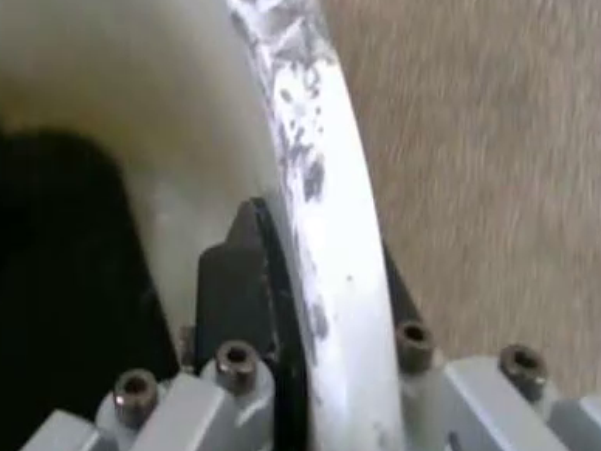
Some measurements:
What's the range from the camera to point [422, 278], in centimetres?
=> 34 cm
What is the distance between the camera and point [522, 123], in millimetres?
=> 354 mm
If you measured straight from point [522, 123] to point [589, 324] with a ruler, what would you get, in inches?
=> 4 in
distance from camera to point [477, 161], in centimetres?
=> 35 cm
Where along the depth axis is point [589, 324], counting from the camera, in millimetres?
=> 345 mm
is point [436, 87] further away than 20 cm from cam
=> yes
